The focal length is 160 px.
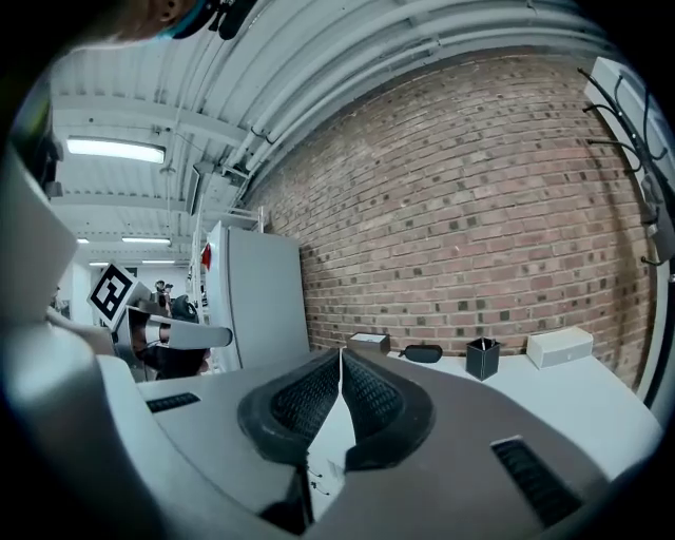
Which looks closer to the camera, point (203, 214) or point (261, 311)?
point (261, 311)

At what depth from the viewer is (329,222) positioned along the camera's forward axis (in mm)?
1038

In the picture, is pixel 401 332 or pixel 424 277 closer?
pixel 424 277

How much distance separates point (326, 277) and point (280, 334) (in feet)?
1.54

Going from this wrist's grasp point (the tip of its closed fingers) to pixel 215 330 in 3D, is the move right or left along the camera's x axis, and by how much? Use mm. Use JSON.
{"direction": "left", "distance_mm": 146}

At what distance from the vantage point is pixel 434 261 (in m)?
0.66

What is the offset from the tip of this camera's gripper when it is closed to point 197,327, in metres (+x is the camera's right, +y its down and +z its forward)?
(-0.162, 0.016, 0.037)

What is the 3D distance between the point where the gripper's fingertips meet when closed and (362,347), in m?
0.73

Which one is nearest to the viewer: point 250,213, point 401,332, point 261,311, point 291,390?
point 291,390

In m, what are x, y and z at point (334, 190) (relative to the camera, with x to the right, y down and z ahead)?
(-0.044, -0.534, 1.012)

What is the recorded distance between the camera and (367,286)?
0.87 m

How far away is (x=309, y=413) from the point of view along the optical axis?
0.07 metres

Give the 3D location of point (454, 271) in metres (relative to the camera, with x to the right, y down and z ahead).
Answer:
(0.491, 0.010, 0.611)

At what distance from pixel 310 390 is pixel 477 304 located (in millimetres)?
761

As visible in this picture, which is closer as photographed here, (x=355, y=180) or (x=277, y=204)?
(x=355, y=180)

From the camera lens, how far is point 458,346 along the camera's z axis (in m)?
0.58

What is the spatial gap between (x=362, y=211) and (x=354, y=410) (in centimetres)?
91.7

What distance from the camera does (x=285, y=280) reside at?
1.00 m

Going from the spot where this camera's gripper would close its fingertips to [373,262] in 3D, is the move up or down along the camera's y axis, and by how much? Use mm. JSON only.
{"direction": "up", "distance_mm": 91}

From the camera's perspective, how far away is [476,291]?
55.1 cm

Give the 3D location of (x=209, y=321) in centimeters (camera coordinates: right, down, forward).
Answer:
(-95.8, 37.7, 93.1)

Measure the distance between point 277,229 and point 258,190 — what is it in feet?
2.68

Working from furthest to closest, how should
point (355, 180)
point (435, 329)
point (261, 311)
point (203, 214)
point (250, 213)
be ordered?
point (250, 213) → point (203, 214) → point (355, 180) → point (261, 311) → point (435, 329)

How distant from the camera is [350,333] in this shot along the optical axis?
3.077 ft

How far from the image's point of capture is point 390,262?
2.596 ft

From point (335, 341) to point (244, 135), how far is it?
2.25 metres

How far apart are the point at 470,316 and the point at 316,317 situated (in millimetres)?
933
